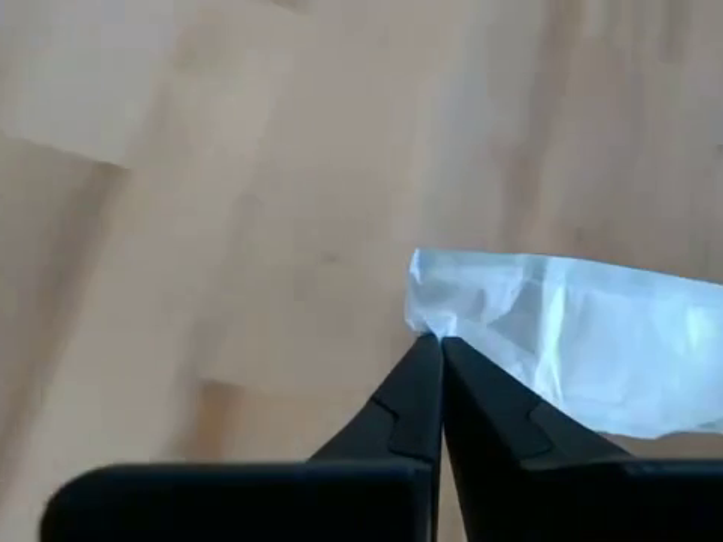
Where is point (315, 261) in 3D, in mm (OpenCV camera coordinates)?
(-14, -3, 153)

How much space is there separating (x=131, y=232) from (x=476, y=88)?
0.121m

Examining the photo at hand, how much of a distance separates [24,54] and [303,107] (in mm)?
94

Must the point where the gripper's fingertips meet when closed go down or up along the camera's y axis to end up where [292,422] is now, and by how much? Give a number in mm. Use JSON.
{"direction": "down", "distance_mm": 26}

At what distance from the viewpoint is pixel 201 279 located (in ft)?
0.504

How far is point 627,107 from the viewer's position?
0.522ft

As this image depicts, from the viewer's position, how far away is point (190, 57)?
0.547 feet

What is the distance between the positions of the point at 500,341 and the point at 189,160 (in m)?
0.113

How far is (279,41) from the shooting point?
0.167m

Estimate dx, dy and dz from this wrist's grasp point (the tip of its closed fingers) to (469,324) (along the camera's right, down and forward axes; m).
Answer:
(0.013, -0.003, 0.034)

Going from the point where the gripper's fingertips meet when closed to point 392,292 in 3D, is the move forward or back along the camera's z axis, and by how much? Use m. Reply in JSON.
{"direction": "forward", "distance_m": 0.043}

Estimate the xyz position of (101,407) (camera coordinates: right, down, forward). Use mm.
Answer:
(-76, 40, 148)

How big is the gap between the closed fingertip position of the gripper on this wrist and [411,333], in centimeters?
4.1

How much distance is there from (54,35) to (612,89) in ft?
0.619

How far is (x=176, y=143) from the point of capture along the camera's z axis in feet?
0.530

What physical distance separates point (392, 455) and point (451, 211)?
10.8cm

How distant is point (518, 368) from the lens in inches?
5.53

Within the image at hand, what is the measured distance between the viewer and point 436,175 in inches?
6.18

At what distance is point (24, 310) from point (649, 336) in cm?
19.0

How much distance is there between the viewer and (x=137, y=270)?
15.5cm

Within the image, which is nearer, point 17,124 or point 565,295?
point 565,295

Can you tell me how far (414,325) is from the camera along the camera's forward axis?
0.483ft

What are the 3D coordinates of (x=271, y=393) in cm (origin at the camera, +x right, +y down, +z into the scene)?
(-2.6, 3.6, 14.7)
